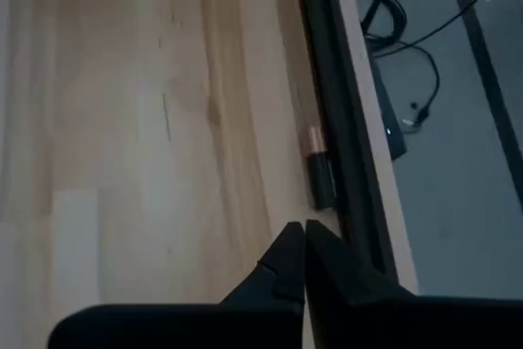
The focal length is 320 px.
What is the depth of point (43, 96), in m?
0.19
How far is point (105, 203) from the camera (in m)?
0.18
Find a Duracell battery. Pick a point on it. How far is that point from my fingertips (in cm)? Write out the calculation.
Where the fingertips would meet: pixel (297, 235), depth ≈ 10.9 cm
Duracell battery: pixel (319, 169), depth ≈ 19.2 cm
Forward = object depth − fingertip depth = 19.2 − 10.9 = 8.3 cm
Right of the fingertips ≈ 2.1 cm
Down from the fingertips ≈ -2.5 cm
Total distance = √(forward² + right² + down²) = √(8.3² + 2.1² + (-2.5)²) = 8.9 cm
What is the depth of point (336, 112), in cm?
19.6
